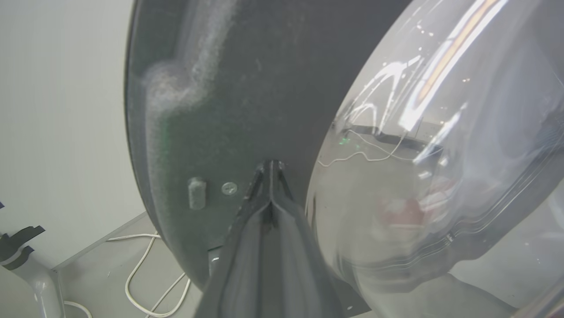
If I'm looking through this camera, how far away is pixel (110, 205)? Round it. Approximately 72 centimeters
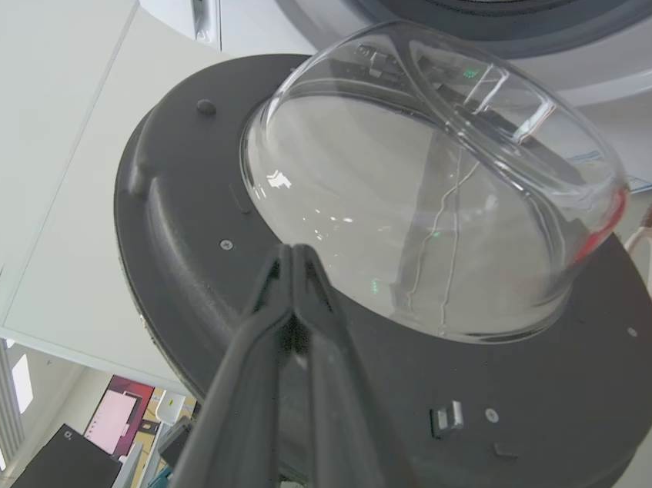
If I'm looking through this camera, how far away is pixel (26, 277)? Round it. Approximately 85 centimeters
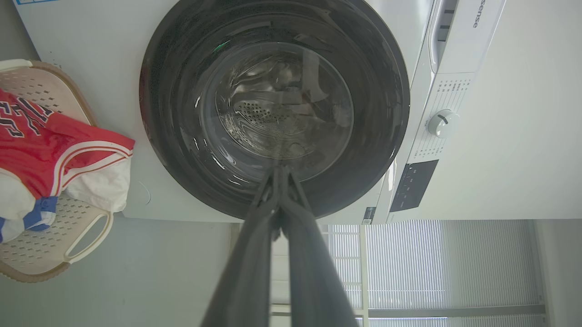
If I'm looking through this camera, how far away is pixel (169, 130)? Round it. Approximately 43 centimeters
